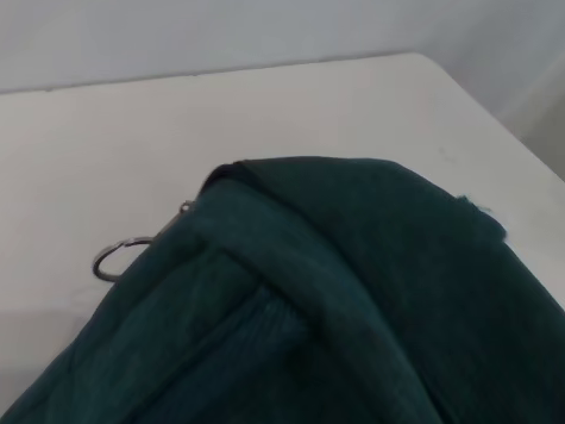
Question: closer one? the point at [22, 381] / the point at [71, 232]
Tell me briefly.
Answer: That would be the point at [22, 381].

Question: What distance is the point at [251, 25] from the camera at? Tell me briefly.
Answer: About 22.4 inches.

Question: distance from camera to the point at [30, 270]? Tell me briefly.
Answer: The point at [30, 270] sits about 14.5 inches away.

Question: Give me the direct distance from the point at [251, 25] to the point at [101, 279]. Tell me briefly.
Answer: About 10.5 inches, straight-line.

